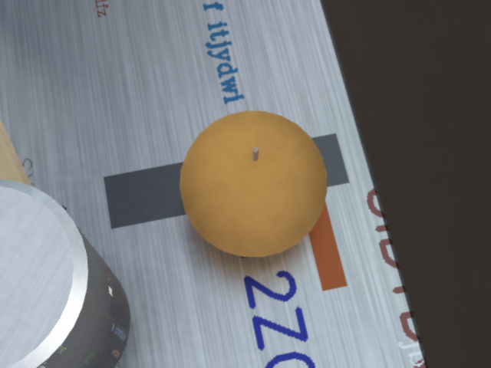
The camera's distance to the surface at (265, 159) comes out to 30 centimetres.
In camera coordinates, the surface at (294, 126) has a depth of 32 centimetres.
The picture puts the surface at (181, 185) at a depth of 32 centimetres.
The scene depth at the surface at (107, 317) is 28 centimetres.
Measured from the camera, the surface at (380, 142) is 85 centimetres away.
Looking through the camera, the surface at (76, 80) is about 38 centimetres away.
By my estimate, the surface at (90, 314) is 25 centimetres from the camera.
